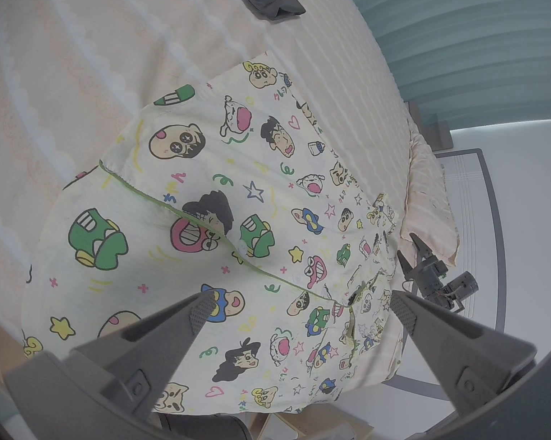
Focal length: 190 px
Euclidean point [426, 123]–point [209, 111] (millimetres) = 1835
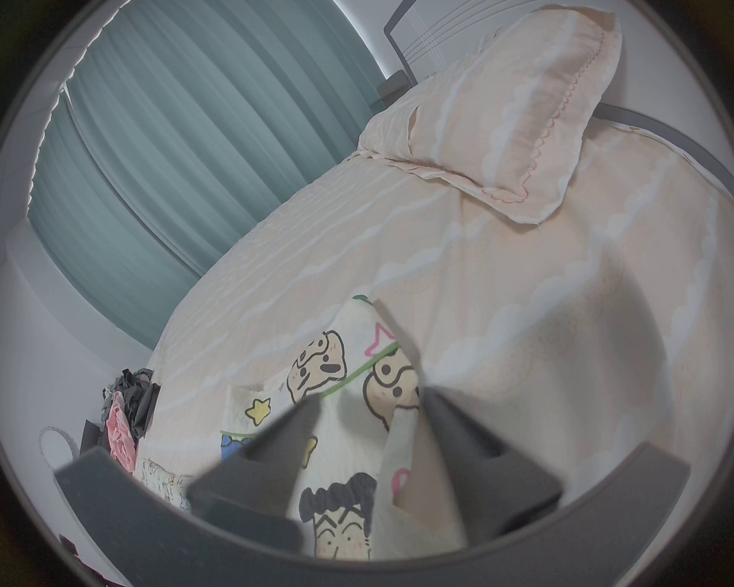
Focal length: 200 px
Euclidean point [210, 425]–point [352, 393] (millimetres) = 180
